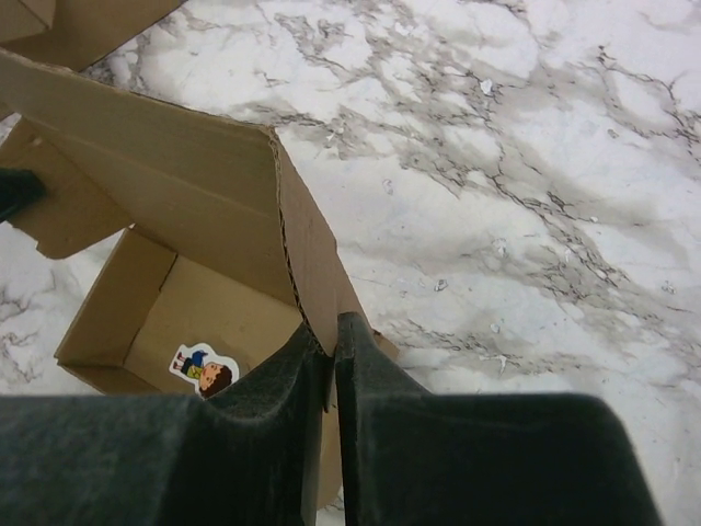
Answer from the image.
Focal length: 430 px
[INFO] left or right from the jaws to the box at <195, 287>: Left.
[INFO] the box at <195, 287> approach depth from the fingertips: 10cm.
